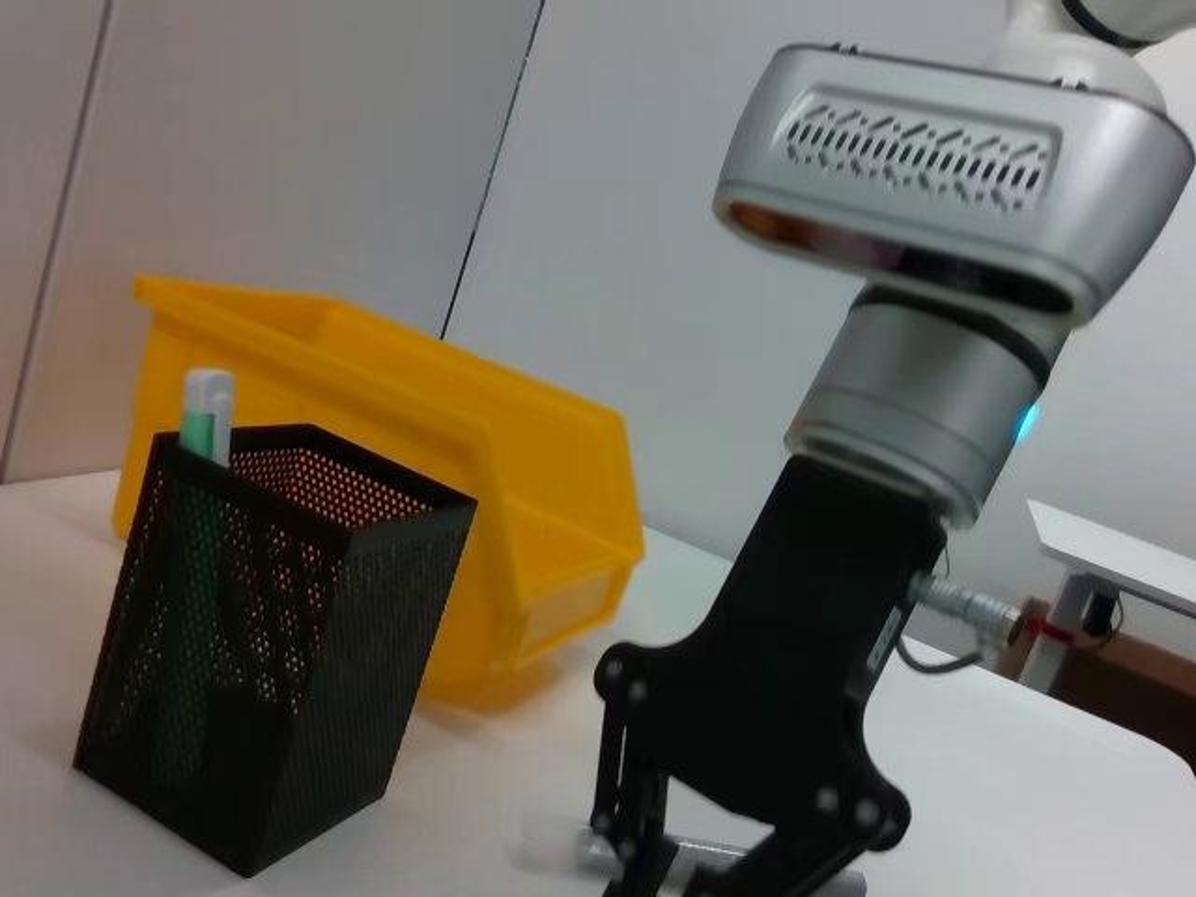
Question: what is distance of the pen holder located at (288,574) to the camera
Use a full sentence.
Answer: Seen from the camera, the pen holder located at (288,574) lies at a depth of 31.5cm.

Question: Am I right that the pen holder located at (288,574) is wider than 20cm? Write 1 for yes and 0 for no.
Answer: 0

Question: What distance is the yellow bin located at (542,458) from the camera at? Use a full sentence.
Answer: Looking through the camera, the yellow bin located at (542,458) is about 56.7cm away.

